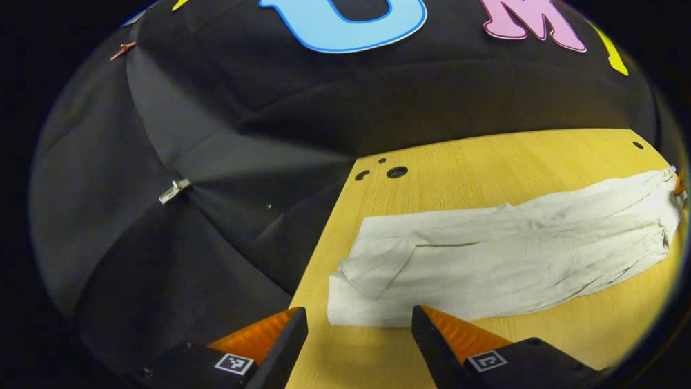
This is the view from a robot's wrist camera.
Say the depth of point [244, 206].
Around 0.618 metres.

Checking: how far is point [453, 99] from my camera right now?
Around 0.472 metres.

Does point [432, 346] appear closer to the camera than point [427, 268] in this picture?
Yes.

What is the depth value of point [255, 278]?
Around 0.619 metres.

